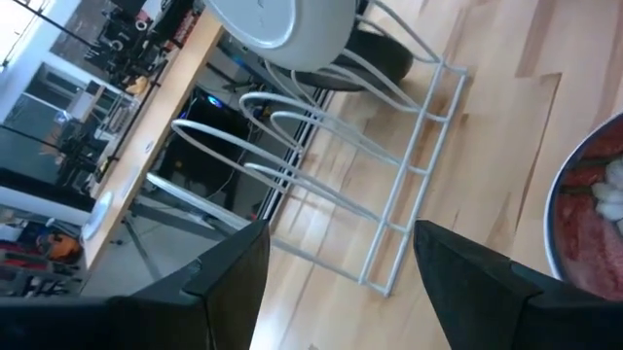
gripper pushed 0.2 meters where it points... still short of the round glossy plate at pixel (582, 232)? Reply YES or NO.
NO
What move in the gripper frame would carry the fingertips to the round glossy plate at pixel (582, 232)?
right: 18.7 centimeters, then down: 6.1 centimeters, then forward: 10.6 centimeters
